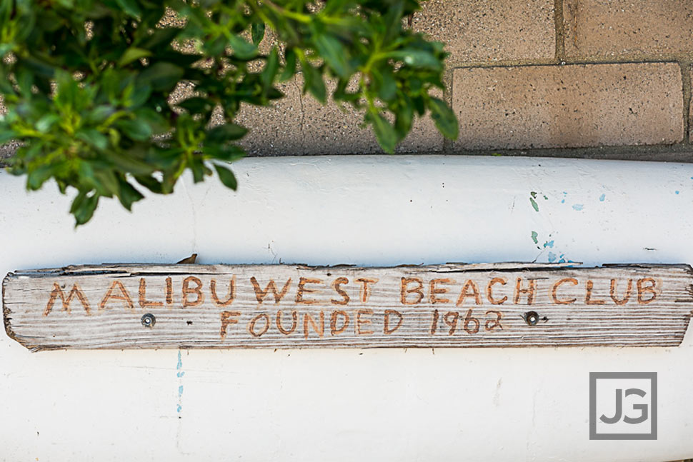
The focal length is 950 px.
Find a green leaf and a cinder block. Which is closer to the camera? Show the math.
Green leaf: pixel (416, 58), depth ~ 105.8 cm
Cinder block: pixel (568, 106), depth ~ 176.3 cm
Comparison: 105.8 < 176.3
Closer: green leaf
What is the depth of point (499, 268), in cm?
154.2
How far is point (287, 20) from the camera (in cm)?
105.2
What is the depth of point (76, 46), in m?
1.121
